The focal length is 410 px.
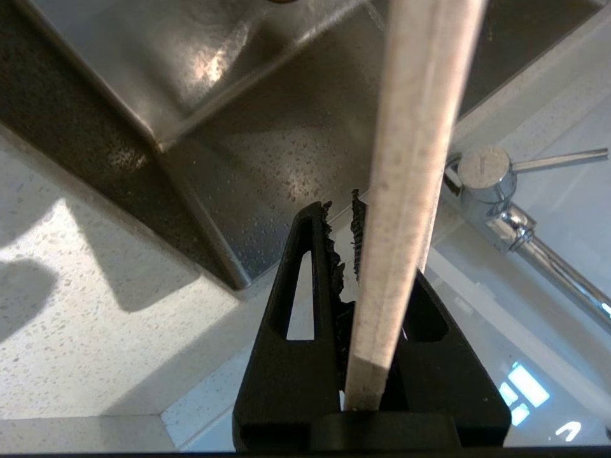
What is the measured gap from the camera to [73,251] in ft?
0.695

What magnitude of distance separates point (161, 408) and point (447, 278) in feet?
1.093

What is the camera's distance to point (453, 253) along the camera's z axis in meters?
0.443

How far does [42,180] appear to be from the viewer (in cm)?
17.7

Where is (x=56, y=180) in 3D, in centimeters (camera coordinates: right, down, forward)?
(-11.2, -2.2, 18.3)

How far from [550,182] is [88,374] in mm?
488

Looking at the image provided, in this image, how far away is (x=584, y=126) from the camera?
0.472 metres

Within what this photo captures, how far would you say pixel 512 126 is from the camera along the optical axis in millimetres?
473

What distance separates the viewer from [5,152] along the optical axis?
0.524ft

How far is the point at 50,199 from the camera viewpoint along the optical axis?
0.184m

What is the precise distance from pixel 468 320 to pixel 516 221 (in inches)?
4.34

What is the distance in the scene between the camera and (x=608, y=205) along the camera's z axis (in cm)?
43.8

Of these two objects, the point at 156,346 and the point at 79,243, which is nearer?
the point at 79,243

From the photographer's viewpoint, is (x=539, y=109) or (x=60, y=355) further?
(x=539, y=109)

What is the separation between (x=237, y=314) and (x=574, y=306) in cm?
33.2

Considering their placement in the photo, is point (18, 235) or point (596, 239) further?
point (596, 239)

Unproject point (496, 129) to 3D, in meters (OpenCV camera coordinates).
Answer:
(0.217, -0.113, 0.464)
